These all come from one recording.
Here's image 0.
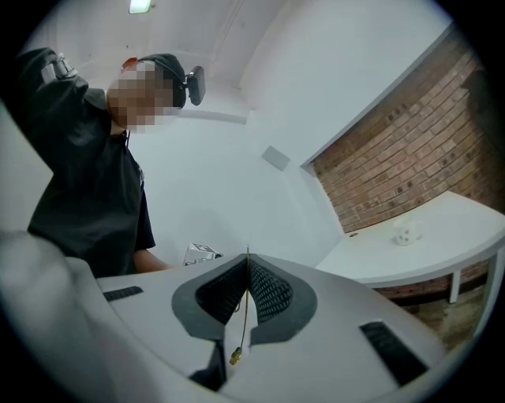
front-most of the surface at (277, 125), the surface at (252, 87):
surface at (277, 125)
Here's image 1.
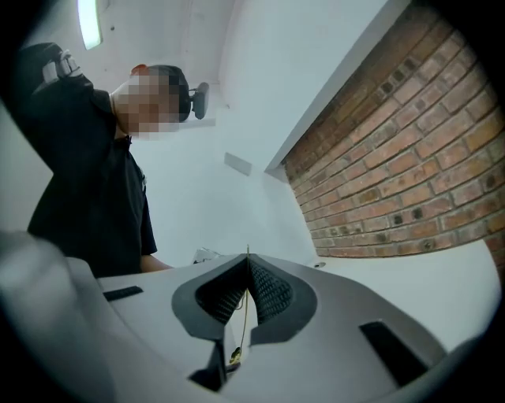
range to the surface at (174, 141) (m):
0.890
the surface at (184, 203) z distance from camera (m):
0.743
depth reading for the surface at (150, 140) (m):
0.843
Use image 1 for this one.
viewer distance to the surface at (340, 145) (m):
0.421
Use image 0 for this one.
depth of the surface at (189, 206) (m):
0.600
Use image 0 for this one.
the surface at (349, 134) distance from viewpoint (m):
0.663
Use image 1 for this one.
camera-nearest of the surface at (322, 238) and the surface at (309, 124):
surface at (309, 124)
